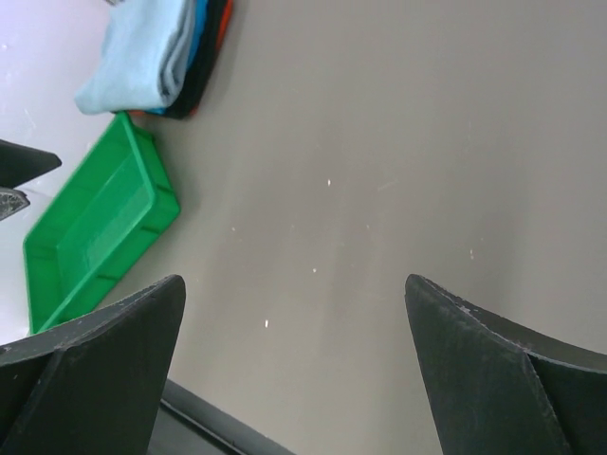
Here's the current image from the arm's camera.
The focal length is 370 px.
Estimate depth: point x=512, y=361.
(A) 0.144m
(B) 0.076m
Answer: B
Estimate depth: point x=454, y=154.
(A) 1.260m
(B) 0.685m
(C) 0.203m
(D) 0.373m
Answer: D
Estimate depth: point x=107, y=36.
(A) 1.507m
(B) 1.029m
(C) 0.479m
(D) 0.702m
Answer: D
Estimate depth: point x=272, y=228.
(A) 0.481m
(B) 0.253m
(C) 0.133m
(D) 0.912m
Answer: A
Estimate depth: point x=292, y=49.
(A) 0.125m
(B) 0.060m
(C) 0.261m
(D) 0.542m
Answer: D
